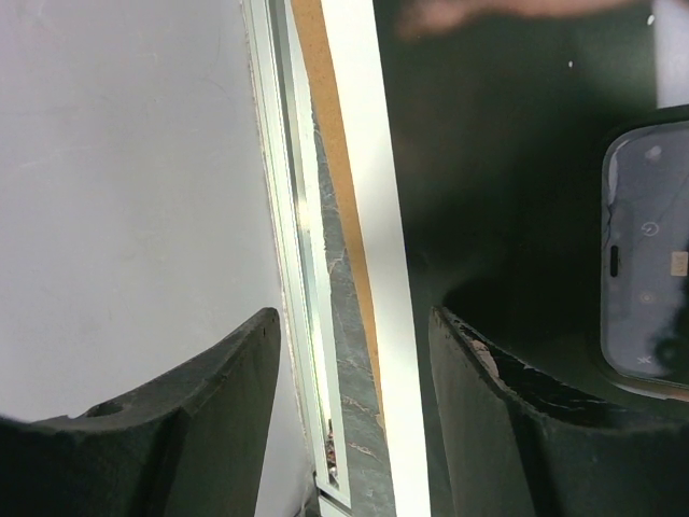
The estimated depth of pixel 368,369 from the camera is 18.7 cm.
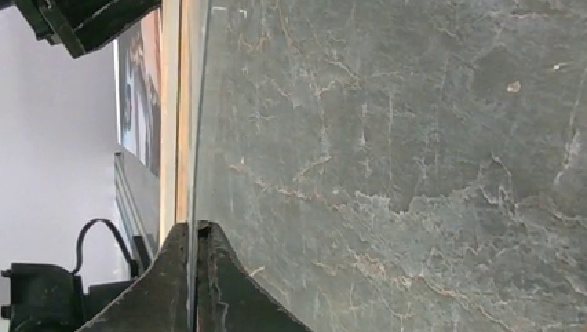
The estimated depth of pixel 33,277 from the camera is 55.0 cm.
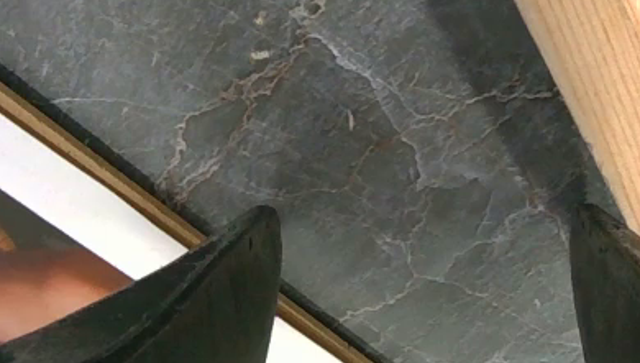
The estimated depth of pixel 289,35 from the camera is 13.7 cm.
